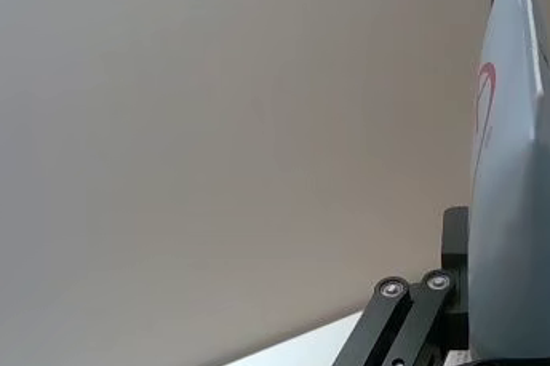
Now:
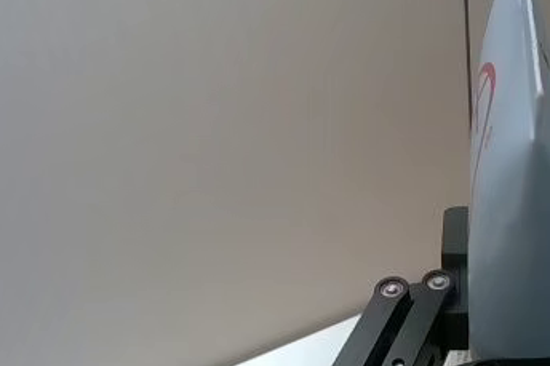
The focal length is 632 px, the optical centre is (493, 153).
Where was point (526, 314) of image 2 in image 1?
moved
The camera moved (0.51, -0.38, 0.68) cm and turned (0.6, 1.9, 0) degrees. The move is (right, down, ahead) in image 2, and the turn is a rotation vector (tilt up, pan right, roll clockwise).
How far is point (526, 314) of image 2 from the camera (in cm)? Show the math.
Match in image 1: it moved, so can't triangulate
Depth ≈ 13.3 cm
